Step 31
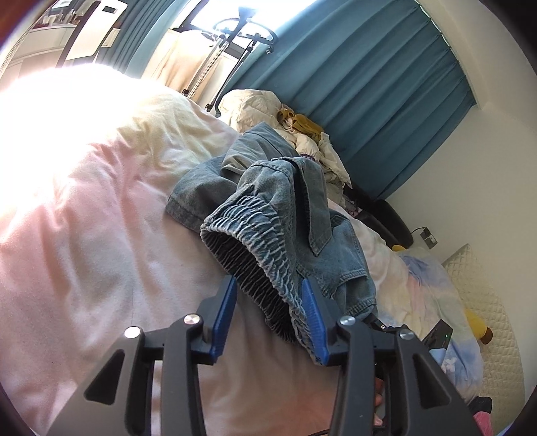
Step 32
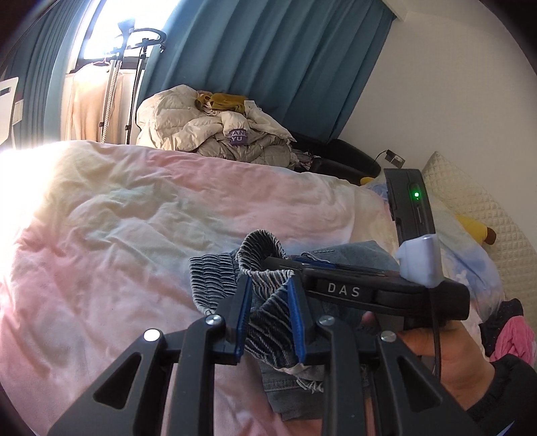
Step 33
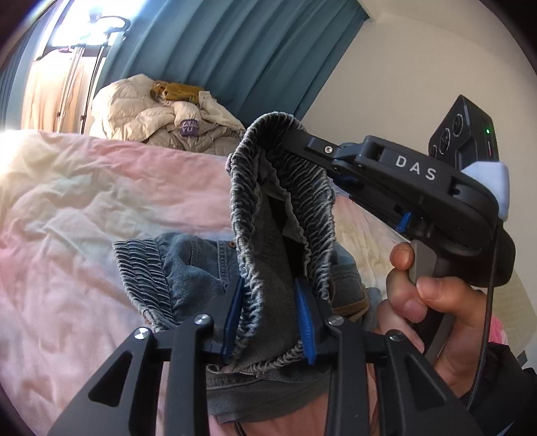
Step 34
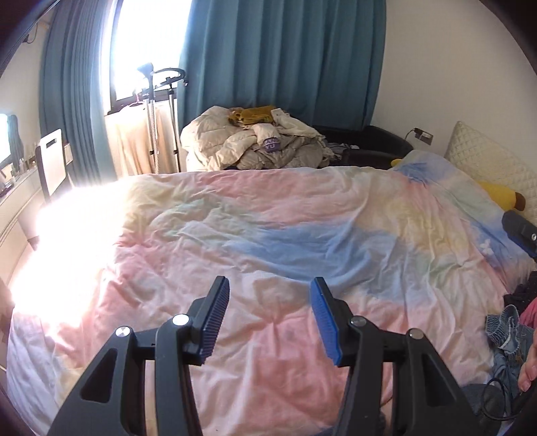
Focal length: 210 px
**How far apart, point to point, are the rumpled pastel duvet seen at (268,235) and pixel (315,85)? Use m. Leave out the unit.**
1.47

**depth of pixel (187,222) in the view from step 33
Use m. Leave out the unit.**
0.32

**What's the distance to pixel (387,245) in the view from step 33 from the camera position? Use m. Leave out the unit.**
0.72

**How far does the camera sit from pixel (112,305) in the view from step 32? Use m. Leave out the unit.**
0.16

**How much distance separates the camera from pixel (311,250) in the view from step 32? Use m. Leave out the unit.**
0.38

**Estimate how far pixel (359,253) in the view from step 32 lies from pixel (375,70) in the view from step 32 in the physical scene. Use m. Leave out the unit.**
2.04

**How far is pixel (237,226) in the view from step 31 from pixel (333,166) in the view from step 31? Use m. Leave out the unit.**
1.05

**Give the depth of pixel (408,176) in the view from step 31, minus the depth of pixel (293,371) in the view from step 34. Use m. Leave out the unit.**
1.38

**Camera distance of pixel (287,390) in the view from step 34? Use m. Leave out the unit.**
0.22

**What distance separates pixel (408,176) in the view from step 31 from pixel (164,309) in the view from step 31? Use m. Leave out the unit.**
2.16

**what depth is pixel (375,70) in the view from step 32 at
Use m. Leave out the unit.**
1.31

